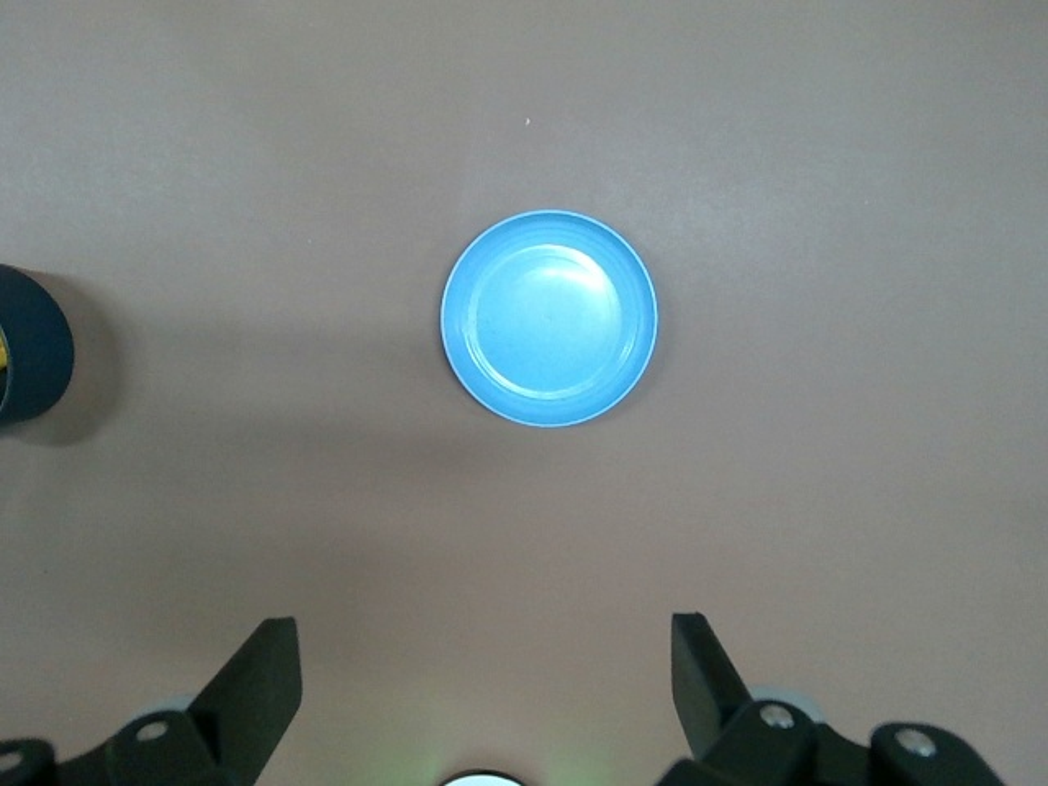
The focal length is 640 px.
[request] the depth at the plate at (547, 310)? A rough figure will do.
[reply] 595 millimeters.
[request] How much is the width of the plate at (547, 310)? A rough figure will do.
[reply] 199 millimeters.
